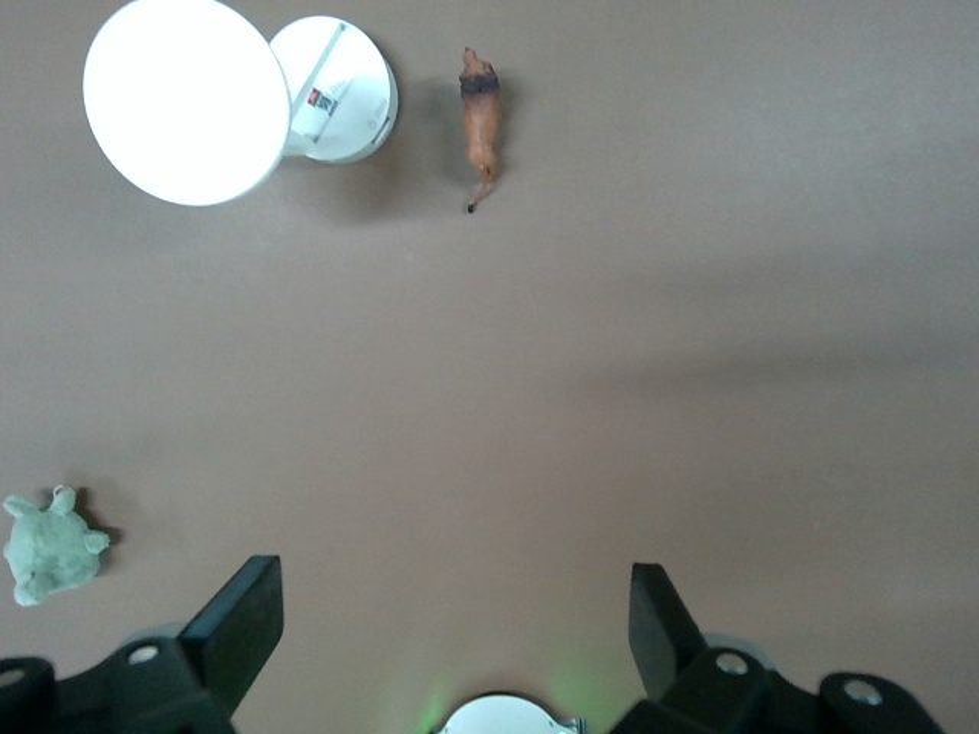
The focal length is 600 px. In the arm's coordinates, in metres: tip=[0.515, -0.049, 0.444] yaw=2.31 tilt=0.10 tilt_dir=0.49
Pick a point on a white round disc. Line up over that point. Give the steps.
White round disc: at (185, 90)
Going straight down, the gripper lands at: (495, 352)
Error right in the image ~ -0.167 m
Error up in the image ~ 0.192 m
Image right, in the arm's axes = (cos(yaw), sin(yaw)) = (cos(2.31), sin(2.31)) = (-0.674, 0.739)
Image up, in the arm's axes = (-sin(yaw), cos(yaw)) = (-0.739, -0.674)
Move = error right * image right + error up * image up = -0.167 * (-0.674, 0.739) + 0.192 * (-0.739, -0.674) = (-0.029, -0.253) m
Target = tip + move = (0.515, -0.049) + (-0.029, -0.253) = (0.486, -0.302) m
Distance to move = sqrt((-0.029)**2 + (-0.253)**2) = 0.255 m
Lined up already (within 0.02 m)? 0.255 >= 0.02, so no
